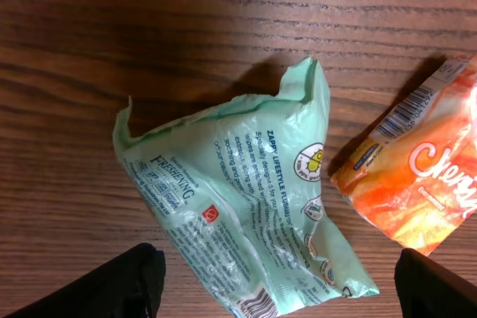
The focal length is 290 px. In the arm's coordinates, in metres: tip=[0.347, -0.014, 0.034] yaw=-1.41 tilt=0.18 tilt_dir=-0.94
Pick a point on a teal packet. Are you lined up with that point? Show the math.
Teal packet: pixel (224, 167)
Going straight down, the gripper lands at: (269, 237)
Gap right in the picture ≈ -0.014 m
Gap up in the picture ≈ 0.032 m
Picture right, in the arm's axes = (cos(yaw), sin(yaw)) = (cos(-1.41), sin(-1.41)) = (0.160, -0.987)
Picture up, in the arm's axes = (-sin(yaw), cos(yaw)) = (0.987, 0.160)
Move = gap right * picture right + gap up * picture up = -0.014 * (0.160, -0.987) + 0.032 * (0.987, 0.160) = (0.029, 0.019) m
Target = tip + move = (0.347, -0.014) + (0.029, 0.019) = (0.376, 0.005) m
Distance to move = sqrt(0.029^2 + 0.019^2) = 0.035 m
Lined up (within 0.02 m)? 0.035 >= 0.02, so no
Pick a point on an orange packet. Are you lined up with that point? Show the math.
Orange packet: pixel (459, 138)
Going straight down, the gripper lands at: (269, 237)
Gap right in the picture ≈ 0.069 m
Gap up in the picture ≈ 0.036 m
Picture right, in the arm's axes = (cos(yaw), sin(yaw)) = (cos(-1.41), sin(-1.41)) = (0.160, -0.987)
Picture up, in the arm's axes = (-sin(yaw), cos(yaw)) = (0.987, 0.160)
Move = gap right * picture right + gap up * picture up = 0.069 * (0.160, -0.987) + 0.036 * (0.987, 0.160) = (0.047, -0.062) m
Target = tip + move = (0.347, -0.014) + (0.047, -0.062) = (0.394, -0.076) m
Distance to move = sqrt(0.047^2 + (-0.062)^2) = 0.078 m
Lined up (within 0.02 m)? 0.078 >= 0.02, so no
